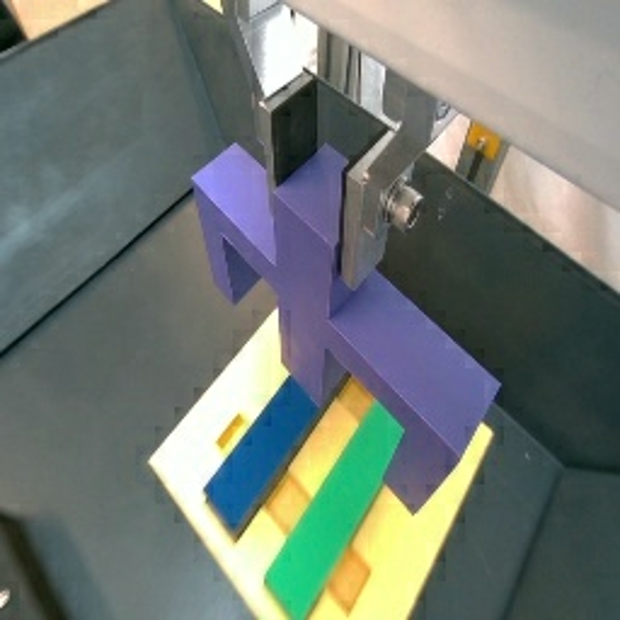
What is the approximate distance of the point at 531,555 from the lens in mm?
357

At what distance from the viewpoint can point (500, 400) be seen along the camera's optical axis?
42.4 cm

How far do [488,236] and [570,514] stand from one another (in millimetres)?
216

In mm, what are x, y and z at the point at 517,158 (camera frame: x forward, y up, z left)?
(479, 145, -273)

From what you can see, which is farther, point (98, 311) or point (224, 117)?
point (224, 117)

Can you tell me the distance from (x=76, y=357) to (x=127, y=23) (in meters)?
0.342

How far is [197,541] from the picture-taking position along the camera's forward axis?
0.367m

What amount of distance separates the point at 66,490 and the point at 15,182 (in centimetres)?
28.1

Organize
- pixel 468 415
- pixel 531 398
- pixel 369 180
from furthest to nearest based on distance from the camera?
pixel 531 398 → pixel 468 415 → pixel 369 180

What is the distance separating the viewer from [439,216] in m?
0.388

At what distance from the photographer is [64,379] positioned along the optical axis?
17.14 inches

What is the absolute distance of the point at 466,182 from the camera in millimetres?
352

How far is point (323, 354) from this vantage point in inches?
7.25

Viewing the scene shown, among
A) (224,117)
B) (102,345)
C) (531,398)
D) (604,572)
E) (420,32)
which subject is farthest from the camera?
(224,117)

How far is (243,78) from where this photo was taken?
48.9 cm

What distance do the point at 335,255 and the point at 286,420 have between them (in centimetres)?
21.7

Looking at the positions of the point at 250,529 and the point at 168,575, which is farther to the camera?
the point at 168,575

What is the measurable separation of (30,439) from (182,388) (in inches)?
6.48

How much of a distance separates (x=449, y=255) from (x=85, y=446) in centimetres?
41.7

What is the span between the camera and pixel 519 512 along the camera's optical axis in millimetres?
382

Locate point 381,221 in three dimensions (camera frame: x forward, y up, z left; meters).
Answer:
(0.121, 0.021, -0.025)

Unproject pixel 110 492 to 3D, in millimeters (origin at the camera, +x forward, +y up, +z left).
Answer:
(384, -141, 198)

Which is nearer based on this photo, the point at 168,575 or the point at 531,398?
the point at 168,575
